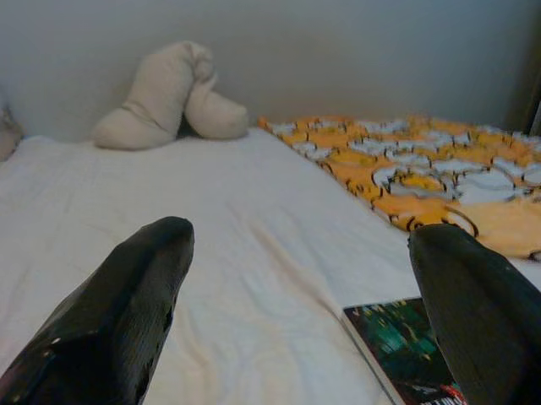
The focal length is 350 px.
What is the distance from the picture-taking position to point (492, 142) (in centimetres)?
106.3

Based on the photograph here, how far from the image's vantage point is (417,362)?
0.316 m

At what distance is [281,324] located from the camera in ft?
1.224

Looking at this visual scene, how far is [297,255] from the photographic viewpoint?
0.500m

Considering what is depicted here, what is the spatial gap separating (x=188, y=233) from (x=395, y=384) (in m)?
0.275

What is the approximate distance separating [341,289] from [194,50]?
876 mm

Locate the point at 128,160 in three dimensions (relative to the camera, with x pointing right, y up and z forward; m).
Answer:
(-0.367, 0.110, 0.875)

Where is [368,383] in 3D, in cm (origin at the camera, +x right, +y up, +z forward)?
(8.3, -15.8, 30.5)

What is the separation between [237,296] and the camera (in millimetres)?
413

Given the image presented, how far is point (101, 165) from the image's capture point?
0.840 metres

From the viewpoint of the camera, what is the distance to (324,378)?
31.2 cm

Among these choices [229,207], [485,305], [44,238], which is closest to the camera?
[485,305]

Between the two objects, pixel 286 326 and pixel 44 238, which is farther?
pixel 44 238

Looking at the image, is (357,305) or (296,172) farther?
(296,172)

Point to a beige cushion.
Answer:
[165,97]

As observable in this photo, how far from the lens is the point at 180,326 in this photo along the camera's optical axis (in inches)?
14.34

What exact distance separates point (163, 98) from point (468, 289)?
1050mm

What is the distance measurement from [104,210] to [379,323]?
50.3cm
